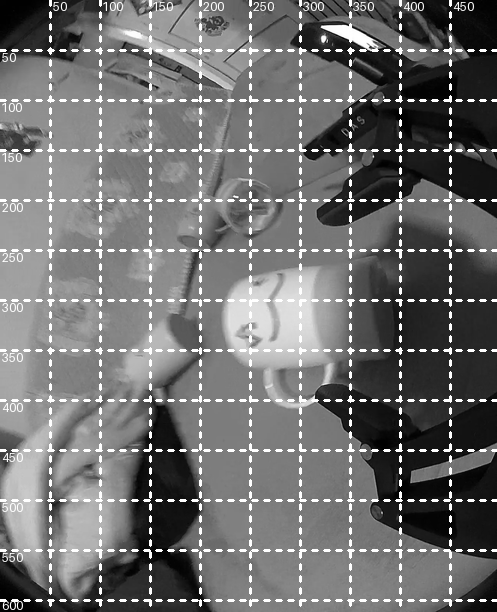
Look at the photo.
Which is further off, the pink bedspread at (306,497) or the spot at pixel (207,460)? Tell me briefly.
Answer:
The spot at pixel (207,460), by depth.
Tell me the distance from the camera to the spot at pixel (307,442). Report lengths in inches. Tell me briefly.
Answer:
Depth: 6.4 in.
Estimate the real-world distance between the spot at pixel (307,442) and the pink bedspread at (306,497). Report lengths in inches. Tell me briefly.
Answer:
They're about 2.0 in apart.
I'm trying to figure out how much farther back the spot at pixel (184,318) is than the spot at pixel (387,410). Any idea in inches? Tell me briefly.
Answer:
It's 11.0 in farther away.
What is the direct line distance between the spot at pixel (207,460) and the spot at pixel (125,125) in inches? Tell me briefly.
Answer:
About 36.3 in, straight-line.
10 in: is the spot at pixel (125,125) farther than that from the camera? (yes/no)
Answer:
Yes
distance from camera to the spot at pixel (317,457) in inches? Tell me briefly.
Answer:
Roughly 6.0 in.
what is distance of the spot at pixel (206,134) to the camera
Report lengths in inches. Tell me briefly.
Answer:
Depth: 24.1 in.
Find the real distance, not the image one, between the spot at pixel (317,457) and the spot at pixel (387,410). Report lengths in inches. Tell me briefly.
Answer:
Roughly 4.3 in in a straight line.
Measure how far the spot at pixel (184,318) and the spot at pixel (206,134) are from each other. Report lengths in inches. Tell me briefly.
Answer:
25.5 in
